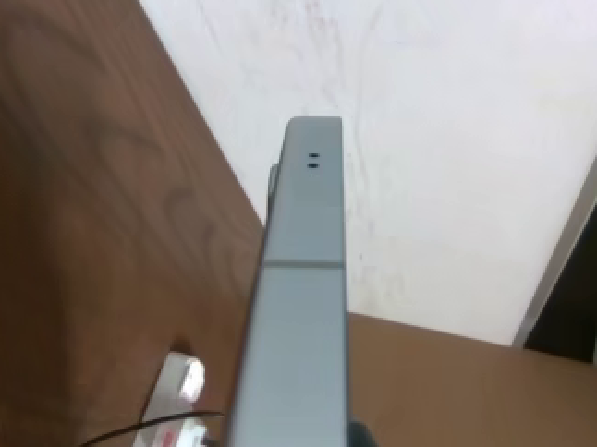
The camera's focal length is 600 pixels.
1. Range to the phone near (298, 372)? A rough figure will do.
7 centimeters
2. Is the camera closer to pixel (196, 165) than to pixel (12, 418)? Yes or no?
no
3. Let me check the distance from pixel (12, 418) to the phone near (298, 372). A rough figure will do.
42 centimeters
